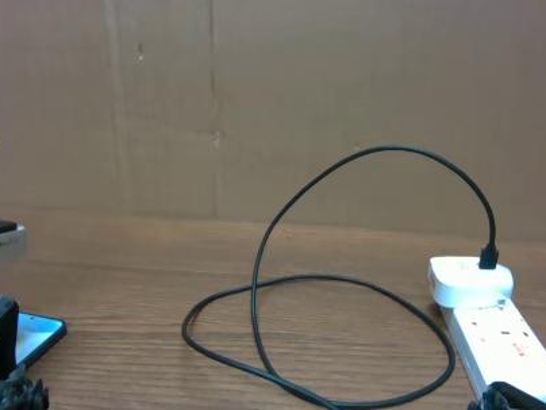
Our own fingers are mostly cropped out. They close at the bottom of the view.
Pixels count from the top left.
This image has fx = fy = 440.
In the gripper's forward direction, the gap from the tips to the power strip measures 20.6 cm.
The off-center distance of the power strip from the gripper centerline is 18.3 cm to the right.
